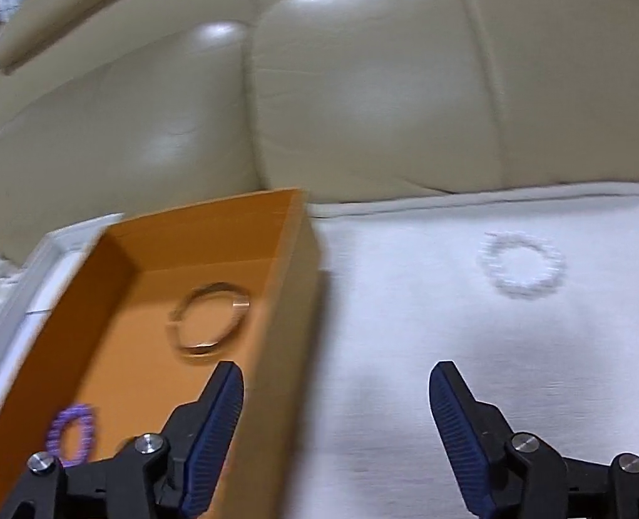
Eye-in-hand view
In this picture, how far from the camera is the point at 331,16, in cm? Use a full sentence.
The distance from the camera to the point at 331,16 is 34.6 cm.
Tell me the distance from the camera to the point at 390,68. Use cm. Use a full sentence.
The point at 390,68 lies at roughly 32.2 cm from the camera.
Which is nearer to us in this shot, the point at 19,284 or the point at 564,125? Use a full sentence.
Of the point at 19,284 and the point at 564,125, the camera is closer to the point at 564,125.
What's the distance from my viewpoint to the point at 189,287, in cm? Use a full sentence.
The camera depth at the point at 189,287 is 30.4 cm.
